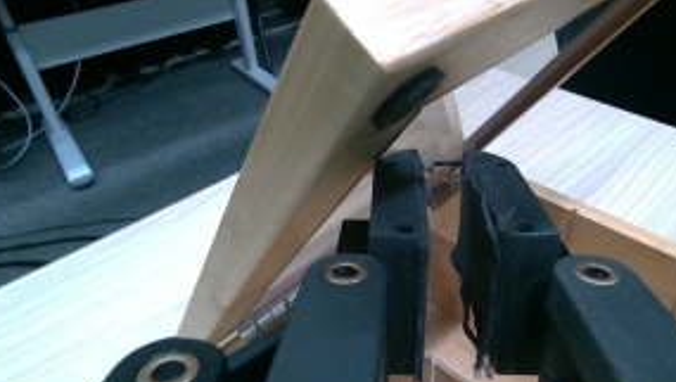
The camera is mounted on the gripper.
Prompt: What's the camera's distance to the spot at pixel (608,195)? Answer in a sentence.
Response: Along the camera's viewing axis, the spot at pixel (608,195) is 42 cm out.

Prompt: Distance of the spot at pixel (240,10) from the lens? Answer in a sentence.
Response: From the look of it, the spot at pixel (240,10) is 199 cm from the camera.

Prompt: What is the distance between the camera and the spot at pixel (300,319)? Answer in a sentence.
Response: Looking through the camera, the spot at pixel (300,319) is about 6 cm away.

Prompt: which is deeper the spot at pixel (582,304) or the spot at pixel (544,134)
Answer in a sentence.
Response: Depth comparison of the spot at pixel (582,304) and the spot at pixel (544,134): the farther is the spot at pixel (544,134).

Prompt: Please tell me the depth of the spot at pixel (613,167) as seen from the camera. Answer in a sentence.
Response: The spot at pixel (613,167) appears at a camera distance of 45 cm.

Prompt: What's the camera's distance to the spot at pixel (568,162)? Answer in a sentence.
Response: Measured from the camera, the spot at pixel (568,162) is 46 cm away.

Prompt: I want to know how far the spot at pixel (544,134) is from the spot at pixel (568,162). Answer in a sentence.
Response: The distance from the spot at pixel (544,134) to the spot at pixel (568,162) is 5 cm.

